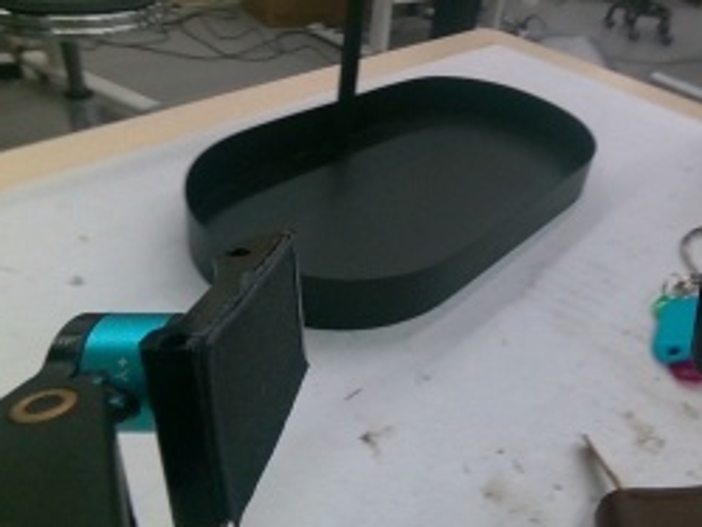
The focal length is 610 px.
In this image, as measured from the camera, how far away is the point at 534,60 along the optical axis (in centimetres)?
62.8

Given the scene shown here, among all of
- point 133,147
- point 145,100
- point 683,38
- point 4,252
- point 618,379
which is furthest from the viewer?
point 683,38

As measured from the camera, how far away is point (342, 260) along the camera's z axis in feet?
1.062

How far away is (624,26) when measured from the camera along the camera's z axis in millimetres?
3216

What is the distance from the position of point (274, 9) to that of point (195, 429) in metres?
2.647

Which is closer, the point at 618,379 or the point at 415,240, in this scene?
the point at 618,379

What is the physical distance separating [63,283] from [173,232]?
5.8 cm

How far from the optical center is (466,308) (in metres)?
0.300

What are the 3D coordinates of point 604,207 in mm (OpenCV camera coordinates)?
(172, -38, 394)

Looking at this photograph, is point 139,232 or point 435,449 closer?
point 435,449

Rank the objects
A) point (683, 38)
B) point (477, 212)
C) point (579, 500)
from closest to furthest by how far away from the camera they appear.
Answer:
point (579, 500), point (477, 212), point (683, 38)

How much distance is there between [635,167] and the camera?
445 millimetres

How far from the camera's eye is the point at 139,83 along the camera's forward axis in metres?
1.989

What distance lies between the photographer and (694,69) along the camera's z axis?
2773 millimetres

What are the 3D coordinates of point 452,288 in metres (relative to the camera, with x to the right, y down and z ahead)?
(0.051, 0.013, 0.303)

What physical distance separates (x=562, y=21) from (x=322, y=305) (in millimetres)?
3360

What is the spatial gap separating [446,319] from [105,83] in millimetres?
1757

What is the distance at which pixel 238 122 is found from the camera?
0.456m

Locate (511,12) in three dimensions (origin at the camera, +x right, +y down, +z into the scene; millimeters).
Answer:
(816, -1274, 3013)

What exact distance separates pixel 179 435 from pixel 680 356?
27.1 centimetres

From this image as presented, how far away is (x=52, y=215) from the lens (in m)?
0.340

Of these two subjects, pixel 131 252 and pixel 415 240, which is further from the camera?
pixel 415 240

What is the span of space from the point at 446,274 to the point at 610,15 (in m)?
3.623
